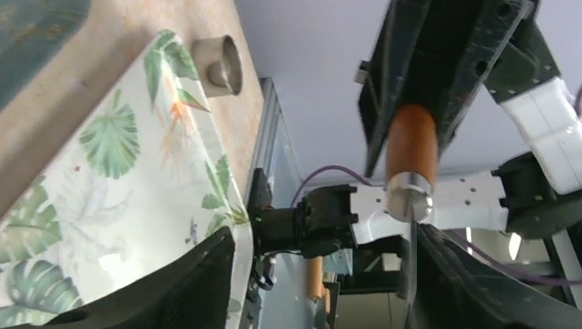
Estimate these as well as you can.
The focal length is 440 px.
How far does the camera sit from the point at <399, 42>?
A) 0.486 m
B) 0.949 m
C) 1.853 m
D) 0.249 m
D) 0.249 m
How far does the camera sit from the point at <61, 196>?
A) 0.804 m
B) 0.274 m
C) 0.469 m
B) 0.274 m
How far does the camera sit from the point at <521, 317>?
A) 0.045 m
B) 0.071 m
B) 0.071 m
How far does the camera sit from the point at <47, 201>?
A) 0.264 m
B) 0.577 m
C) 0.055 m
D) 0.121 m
A) 0.264 m
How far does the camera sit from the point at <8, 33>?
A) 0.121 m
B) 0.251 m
B) 0.251 m
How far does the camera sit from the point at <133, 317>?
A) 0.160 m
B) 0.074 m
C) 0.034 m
B) 0.074 m
